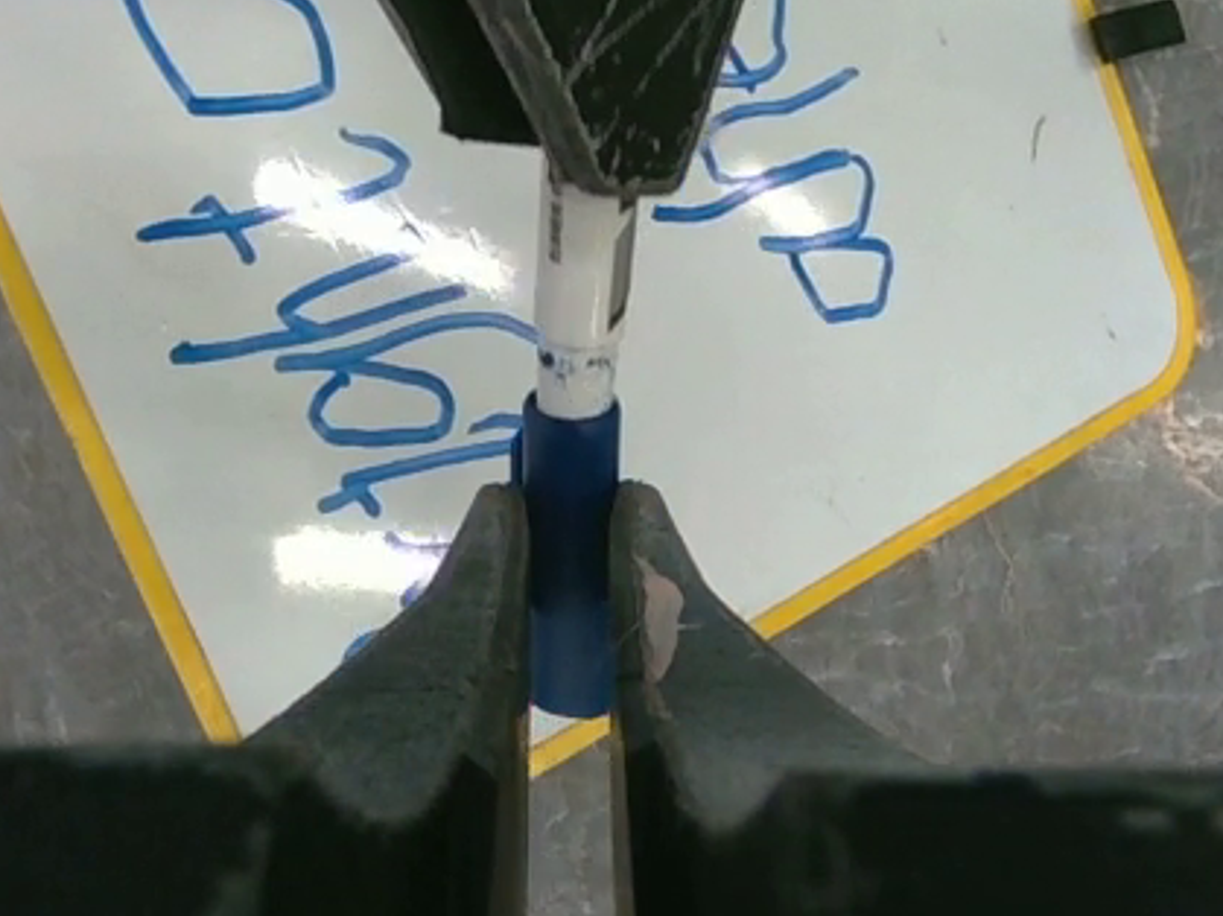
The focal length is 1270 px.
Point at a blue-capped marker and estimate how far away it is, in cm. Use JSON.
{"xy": [564, 462], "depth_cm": 13.6}
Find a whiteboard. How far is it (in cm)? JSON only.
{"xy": [909, 301], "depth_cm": 31.5}
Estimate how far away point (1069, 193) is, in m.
0.34
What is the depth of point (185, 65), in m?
0.25
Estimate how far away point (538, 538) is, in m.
0.12
